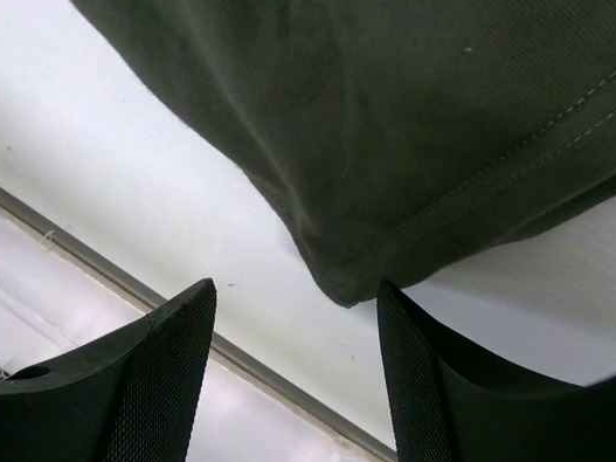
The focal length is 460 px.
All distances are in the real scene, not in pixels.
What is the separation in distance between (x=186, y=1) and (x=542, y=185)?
0.337 ft

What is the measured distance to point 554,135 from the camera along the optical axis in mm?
100

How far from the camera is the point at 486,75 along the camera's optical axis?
0.10 m

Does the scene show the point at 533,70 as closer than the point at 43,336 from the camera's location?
Yes

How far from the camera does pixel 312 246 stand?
0.16 m

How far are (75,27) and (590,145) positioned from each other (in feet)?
0.55

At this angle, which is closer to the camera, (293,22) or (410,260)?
(293,22)

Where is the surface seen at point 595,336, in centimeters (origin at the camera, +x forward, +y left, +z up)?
(13.2, -8.4, -3.1)

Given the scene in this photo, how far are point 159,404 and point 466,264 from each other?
0.10m

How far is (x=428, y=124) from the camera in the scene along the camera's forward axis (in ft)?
0.37

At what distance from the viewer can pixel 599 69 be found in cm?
9.0

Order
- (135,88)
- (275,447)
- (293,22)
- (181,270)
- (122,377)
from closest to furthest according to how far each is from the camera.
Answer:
(122,377)
(293,22)
(135,88)
(181,270)
(275,447)

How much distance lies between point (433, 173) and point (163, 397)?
85 mm

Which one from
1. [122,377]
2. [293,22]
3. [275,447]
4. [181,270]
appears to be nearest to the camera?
[122,377]

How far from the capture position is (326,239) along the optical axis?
15.3cm

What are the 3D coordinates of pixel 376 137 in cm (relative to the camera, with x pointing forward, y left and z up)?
(12.4, -1.9, 2.5)

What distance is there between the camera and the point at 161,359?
0.10 metres

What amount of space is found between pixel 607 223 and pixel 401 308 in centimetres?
5.4

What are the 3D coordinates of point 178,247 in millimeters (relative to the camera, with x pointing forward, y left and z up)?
(221, 62, -8)

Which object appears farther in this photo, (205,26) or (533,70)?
(205,26)

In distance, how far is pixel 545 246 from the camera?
123 millimetres

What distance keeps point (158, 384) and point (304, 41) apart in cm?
8.8

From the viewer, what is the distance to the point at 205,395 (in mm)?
309
